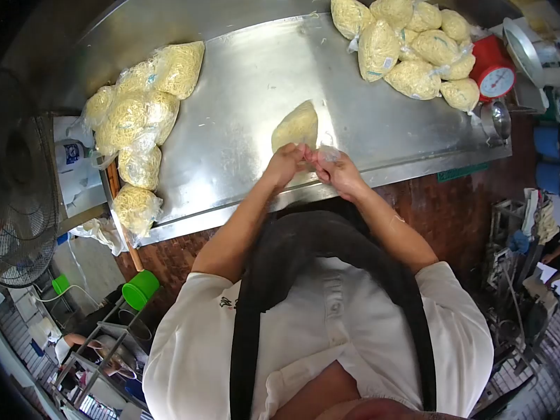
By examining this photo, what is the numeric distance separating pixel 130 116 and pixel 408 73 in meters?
0.821

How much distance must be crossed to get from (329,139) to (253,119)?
8.93 inches

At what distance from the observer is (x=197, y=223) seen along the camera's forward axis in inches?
26.39

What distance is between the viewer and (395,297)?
0.660 ft

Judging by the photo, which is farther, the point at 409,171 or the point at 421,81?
the point at 409,171

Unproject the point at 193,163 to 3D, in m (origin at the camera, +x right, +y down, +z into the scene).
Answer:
(-0.278, -0.149, 0.648)

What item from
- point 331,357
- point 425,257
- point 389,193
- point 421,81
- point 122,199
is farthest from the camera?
point 389,193

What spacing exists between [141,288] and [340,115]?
1786 mm

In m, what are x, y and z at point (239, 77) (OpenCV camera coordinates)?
(-0.126, -0.396, 0.555)

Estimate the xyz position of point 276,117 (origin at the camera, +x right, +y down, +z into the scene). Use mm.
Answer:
(-12, -266, 582)

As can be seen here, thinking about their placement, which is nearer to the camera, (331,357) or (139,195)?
(331,357)

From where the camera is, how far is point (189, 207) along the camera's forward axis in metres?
0.687

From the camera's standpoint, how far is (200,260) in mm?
380

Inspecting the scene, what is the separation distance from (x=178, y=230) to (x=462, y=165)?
1.020m

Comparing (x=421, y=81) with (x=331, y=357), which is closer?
(x=331, y=357)

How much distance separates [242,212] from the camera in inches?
16.26

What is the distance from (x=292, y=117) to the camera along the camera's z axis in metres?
0.498

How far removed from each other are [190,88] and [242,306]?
62.8 centimetres

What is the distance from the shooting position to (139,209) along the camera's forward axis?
0.580 meters

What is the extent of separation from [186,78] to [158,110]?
12.1 centimetres

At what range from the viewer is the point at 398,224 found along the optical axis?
38.0 centimetres

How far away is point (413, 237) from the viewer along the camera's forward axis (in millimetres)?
366

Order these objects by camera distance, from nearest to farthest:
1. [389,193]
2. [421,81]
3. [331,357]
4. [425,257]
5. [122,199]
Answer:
1. [331,357]
2. [425,257]
3. [421,81]
4. [122,199]
5. [389,193]
